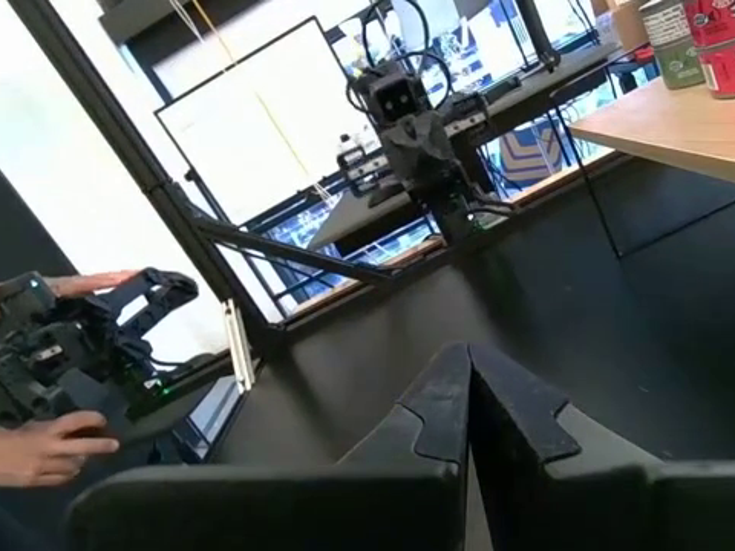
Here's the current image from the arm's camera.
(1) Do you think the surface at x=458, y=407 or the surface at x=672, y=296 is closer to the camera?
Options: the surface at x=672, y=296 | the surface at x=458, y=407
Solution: the surface at x=458, y=407
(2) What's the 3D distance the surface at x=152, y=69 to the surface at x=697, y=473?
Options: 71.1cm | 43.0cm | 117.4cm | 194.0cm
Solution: 194.0cm
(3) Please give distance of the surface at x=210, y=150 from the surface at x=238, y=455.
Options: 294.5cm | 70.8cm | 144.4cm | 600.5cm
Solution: 144.4cm
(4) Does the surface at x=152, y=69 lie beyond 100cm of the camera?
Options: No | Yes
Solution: Yes
